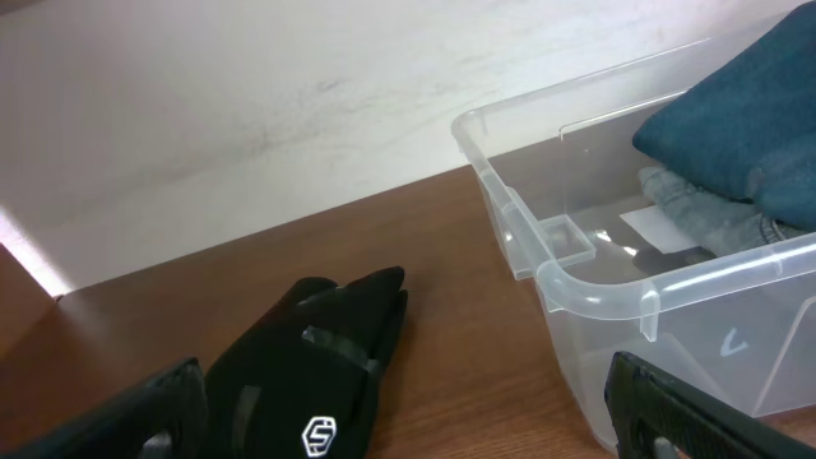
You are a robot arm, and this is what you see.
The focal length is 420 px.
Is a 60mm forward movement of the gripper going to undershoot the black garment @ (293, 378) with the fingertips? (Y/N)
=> Y
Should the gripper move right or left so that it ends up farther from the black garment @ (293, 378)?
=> right
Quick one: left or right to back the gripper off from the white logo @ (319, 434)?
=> right
